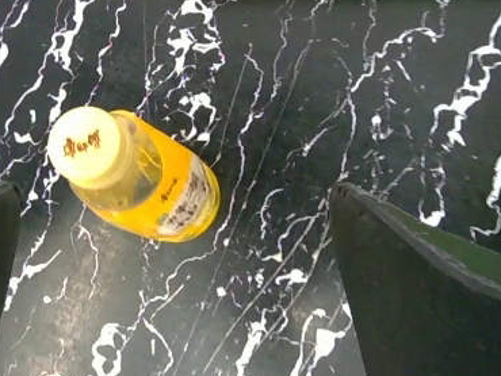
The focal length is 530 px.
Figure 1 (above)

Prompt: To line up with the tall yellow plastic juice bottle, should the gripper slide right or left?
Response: Left

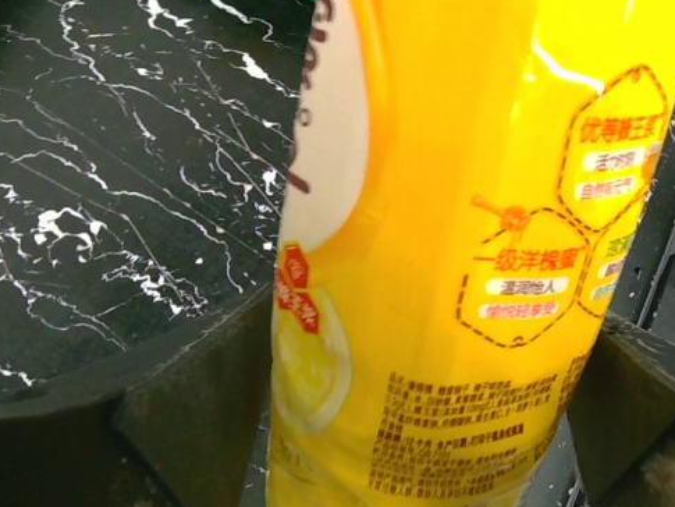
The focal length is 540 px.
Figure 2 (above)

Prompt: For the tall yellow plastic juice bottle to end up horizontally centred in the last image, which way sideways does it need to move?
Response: Left

